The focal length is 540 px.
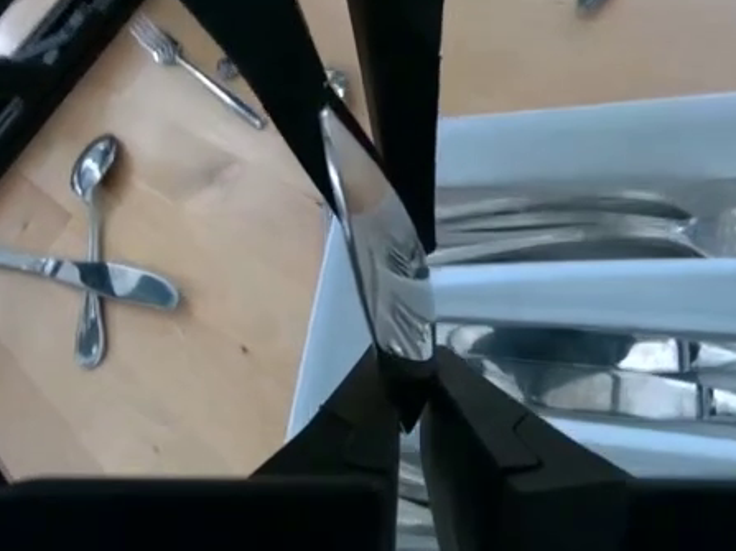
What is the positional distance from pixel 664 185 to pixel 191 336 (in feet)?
0.810

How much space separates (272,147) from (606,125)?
0.195 meters

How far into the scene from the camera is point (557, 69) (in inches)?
10.85

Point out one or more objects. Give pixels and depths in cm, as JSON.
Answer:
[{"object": "knife", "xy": [371, 226], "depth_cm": 8.7}]

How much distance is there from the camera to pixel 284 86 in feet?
0.277

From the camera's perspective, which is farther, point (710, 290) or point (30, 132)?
point (30, 132)

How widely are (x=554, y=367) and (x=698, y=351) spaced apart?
0.052m

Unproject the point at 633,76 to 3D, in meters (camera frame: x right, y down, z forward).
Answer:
(0.129, -0.097, 0.259)

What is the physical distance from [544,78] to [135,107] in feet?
0.966

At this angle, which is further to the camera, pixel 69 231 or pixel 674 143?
pixel 69 231

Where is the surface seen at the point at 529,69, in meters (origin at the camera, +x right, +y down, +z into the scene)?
(0.085, -0.109, 0.282)

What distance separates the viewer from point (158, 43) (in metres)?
0.414

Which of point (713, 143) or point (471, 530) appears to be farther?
point (713, 143)

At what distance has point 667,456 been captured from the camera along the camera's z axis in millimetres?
171

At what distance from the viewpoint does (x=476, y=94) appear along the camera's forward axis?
289mm

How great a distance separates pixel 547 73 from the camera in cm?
27.7

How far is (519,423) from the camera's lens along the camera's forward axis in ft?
0.225

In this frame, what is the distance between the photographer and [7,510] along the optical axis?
3.3 cm
